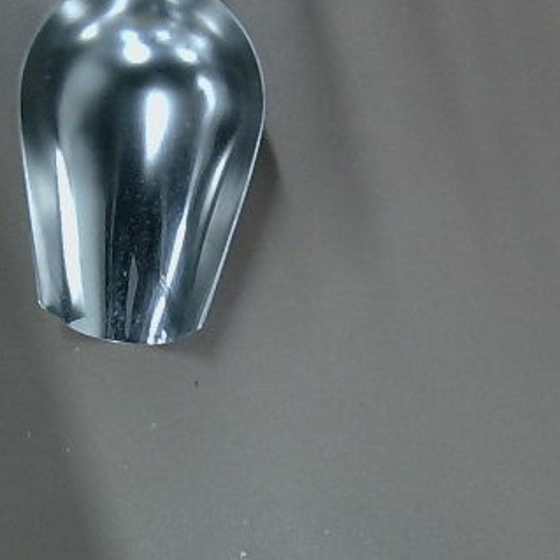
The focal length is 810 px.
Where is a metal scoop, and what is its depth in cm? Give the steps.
Pixel: (139, 76)
Opposite edges: (21, 130), (260, 130)
Size in pixels = 260 − 21 = 239 px
Physical size ≈ 9.5 cm
Distance = focal length × physical size / size in pixels = 810 × 9.5 / 239 = 32.2 cm
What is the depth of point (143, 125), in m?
0.320
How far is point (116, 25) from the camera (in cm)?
31.4
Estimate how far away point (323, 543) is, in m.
0.359
